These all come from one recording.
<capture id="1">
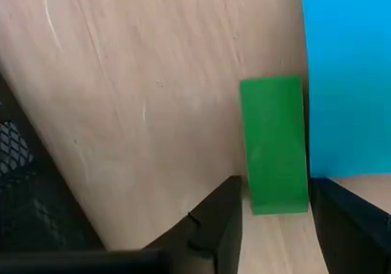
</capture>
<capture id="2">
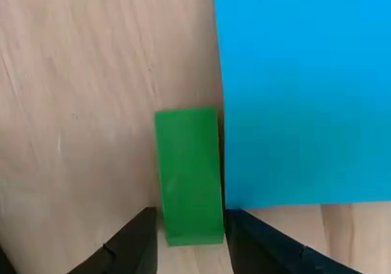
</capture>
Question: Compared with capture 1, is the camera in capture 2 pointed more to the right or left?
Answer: Right

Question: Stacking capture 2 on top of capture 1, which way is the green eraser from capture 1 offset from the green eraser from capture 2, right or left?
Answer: Right

